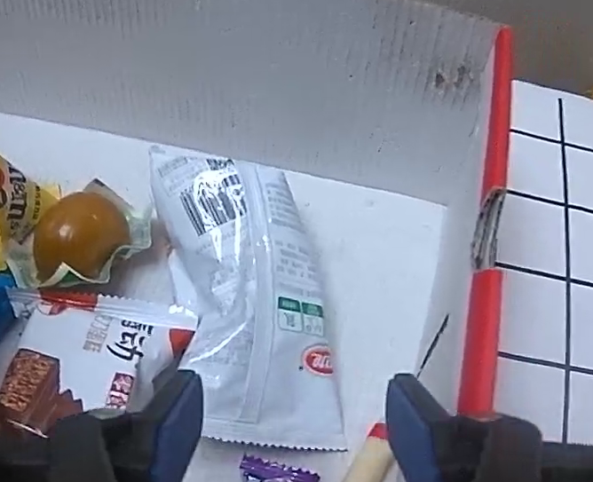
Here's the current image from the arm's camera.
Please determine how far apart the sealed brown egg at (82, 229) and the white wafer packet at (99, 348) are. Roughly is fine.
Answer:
5 centimeters
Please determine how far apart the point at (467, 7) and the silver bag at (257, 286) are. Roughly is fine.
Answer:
96 centimeters
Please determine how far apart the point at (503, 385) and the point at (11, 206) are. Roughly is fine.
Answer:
22 centimeters
